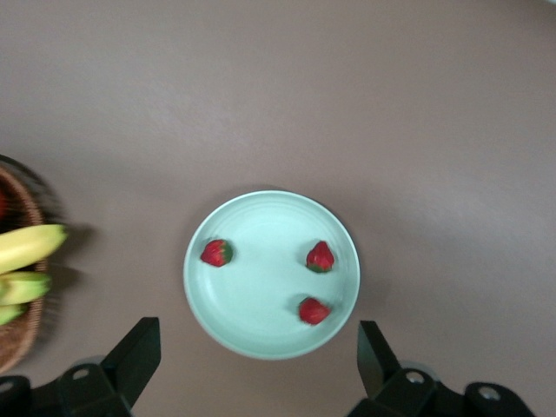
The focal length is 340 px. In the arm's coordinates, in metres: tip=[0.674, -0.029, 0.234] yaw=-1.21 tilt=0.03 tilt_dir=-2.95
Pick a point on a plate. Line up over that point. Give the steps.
Plate: at (261, 294)
Going straight down, the gripper lands at: (273, 242)
Offset right in the picture ≈ -0.016 m
Offset up in the picture ≈ -0.066 m
Picture right, in the arm's axes = (cos(yaw), sin(yaw)) = (cos(-1.21), sin(-1.21)) = (0.353, -0.936)
Picture up, in the arm's axes = (-sin(yaw), cos(yaw)) = (0.936, 0.353)
Move = offset right × picture right + offset up × picture up = -0.016 × (0.353, -0.936) + (-0.066) × (0.936, 0.353) = (-0.067, -0.008) m
Goal = tip + move = (0.674, -0.029) + (-0.067, -0.008) = (0.607, -0.037) m
Distance to move = √((-0.067)² + (-0.008)²) = 0.067 m
Lined up to begin with (within 0.02 m)? 0.067 ≥ 0.02, so no
